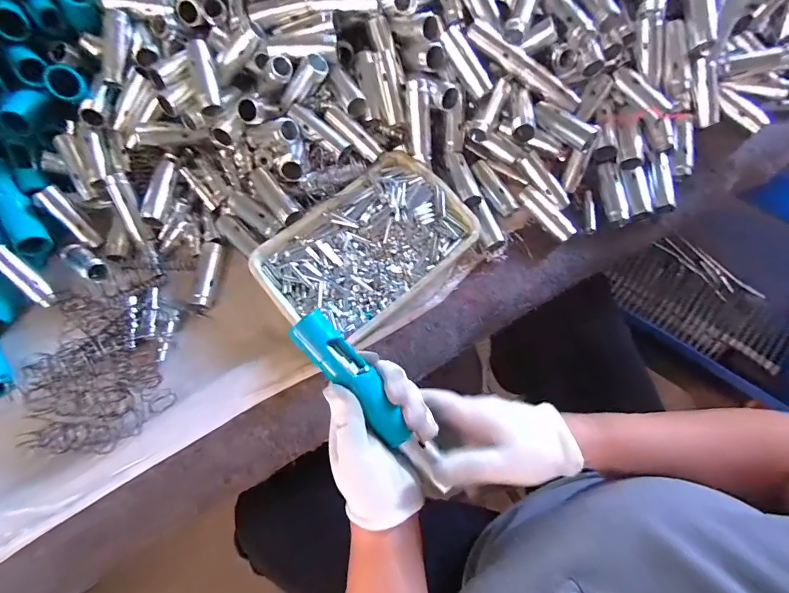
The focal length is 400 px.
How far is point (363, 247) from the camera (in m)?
0.391
